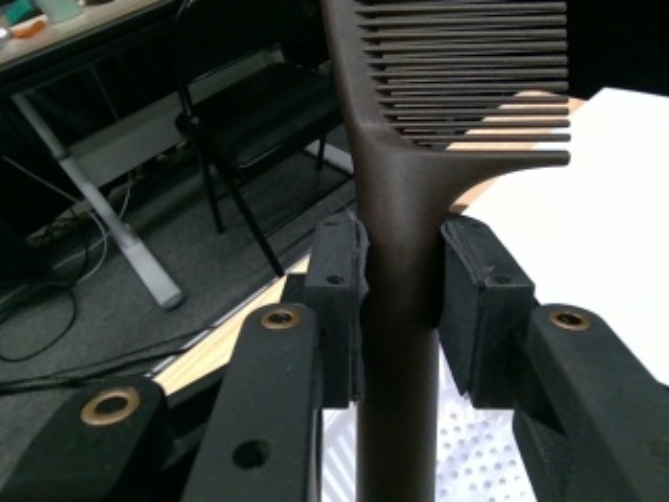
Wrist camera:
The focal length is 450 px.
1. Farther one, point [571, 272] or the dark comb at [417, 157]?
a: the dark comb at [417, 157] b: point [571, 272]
b
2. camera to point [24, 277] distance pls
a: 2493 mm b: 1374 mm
b
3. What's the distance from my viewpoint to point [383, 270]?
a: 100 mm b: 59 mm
a
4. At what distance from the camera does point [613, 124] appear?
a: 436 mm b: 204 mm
a
